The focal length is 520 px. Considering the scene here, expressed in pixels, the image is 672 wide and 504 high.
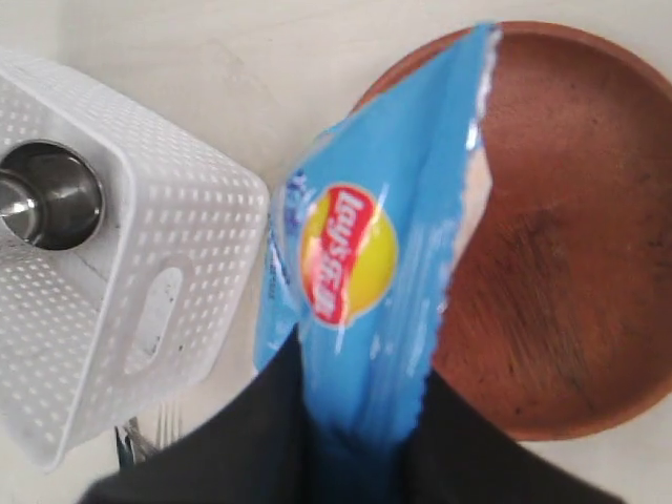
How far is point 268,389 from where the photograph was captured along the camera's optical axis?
85 mm

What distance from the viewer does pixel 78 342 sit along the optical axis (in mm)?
300

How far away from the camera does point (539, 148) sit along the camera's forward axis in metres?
0.19

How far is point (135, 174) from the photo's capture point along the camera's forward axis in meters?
0.18

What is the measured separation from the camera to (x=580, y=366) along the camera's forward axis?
0.616 ft

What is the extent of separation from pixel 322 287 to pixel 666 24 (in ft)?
0.53

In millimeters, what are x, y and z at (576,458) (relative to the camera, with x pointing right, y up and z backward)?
(89, -83, -191)

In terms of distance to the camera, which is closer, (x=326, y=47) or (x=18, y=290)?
(x=326, y=47)

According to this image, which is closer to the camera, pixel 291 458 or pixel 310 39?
pixel 291 458

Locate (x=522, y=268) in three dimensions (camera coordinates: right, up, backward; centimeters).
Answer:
(7.1, -1.4, -19.7)

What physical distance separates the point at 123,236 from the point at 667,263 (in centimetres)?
18.7

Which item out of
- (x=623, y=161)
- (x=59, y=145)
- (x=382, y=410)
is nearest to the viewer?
(x=382, y=410)

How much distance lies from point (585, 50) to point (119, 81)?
0.26m

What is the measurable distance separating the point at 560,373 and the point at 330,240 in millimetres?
142

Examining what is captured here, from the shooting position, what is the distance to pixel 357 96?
0.765ft

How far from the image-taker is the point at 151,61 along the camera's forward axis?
30.3 centimetres

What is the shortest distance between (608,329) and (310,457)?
0.14m

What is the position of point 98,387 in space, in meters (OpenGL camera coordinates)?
(-0.097, -0.064, -0.213)

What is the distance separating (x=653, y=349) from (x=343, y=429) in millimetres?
139

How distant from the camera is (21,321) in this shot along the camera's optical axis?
0.30m

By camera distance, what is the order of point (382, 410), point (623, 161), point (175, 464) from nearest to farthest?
point (175, 464)
point (382, 410)
point (623, 161)

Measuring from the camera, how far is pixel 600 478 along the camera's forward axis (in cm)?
18.8
